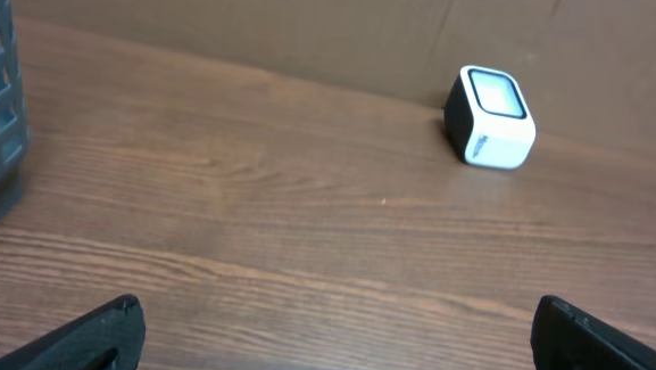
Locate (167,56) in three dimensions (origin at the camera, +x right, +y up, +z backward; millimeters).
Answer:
(-228, 183, -526)

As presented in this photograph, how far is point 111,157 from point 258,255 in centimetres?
16.9

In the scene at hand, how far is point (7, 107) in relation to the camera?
0.230 metres

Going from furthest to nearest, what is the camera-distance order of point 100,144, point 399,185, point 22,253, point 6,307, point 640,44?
point 640,44 > point 399,185 > point 100,144 > point 22,253 > point 6,307

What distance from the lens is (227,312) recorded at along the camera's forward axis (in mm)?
239

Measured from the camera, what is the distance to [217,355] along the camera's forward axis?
0.217 meters

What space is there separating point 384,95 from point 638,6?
1.204 feet

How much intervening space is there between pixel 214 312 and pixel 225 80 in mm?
359

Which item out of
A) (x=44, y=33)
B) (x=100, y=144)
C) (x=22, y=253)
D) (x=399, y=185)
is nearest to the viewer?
(x=22, y=253)

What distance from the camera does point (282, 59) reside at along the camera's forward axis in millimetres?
571

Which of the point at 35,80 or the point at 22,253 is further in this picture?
the point at 35,80

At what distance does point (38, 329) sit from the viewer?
206 mm

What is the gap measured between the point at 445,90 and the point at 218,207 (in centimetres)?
42.8

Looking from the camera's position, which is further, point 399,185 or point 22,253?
point 399,185

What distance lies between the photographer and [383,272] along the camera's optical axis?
296mm

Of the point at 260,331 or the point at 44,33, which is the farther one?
the point at 44,33

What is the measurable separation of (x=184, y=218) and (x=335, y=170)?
163mm

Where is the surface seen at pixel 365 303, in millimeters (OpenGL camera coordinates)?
(27, -86, -268)

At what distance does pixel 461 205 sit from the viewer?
395mm

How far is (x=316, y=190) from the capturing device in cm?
36.0

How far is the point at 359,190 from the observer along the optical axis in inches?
14.79

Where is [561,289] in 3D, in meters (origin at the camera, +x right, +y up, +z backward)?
(0.209, -0.094, -0.325)

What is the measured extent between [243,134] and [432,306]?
0.262 metres
